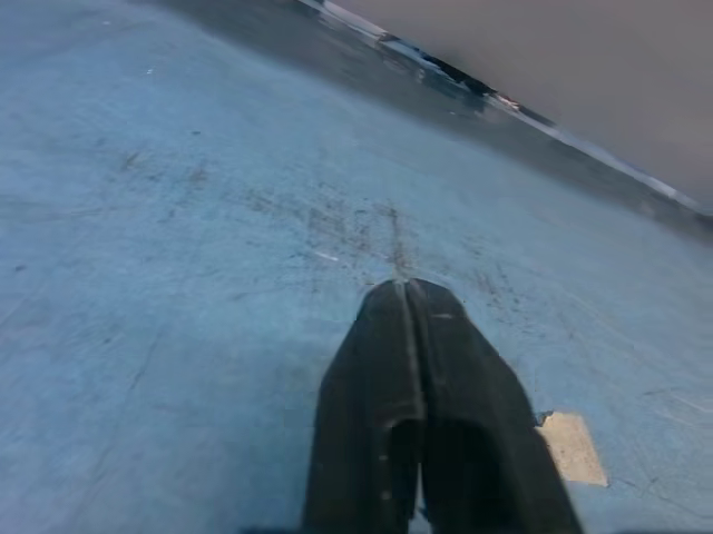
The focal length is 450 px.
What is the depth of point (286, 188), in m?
0.191
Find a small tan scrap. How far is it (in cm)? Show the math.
Location: (565, 433)
Endpoints: (555, 413), (589, 483)
Size in the image = sqrt((589 - 555)^2 + (483 - 413)^2) = 78 px
True size ≈ 2.3 cm
Depth = focal length * true size / size in the image = 450 * 2.3 / 78 = 13.3 cm
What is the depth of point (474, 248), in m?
0.226
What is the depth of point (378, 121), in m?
0.312
